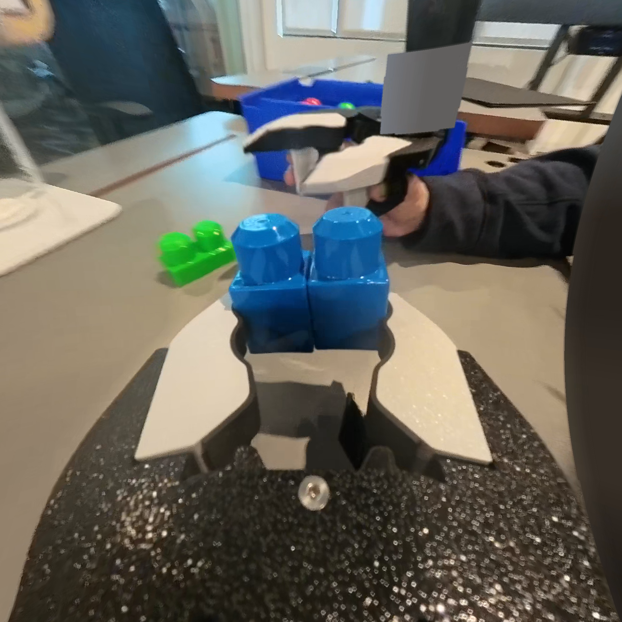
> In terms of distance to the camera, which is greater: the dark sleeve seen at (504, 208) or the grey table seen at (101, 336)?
The dark sleeve is more distant.
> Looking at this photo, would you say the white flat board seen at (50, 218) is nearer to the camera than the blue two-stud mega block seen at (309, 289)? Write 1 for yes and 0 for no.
0
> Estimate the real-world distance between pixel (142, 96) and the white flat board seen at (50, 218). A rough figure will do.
My estimate is 38 in.
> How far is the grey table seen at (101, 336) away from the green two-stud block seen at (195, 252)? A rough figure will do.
Estimated: 4 in.
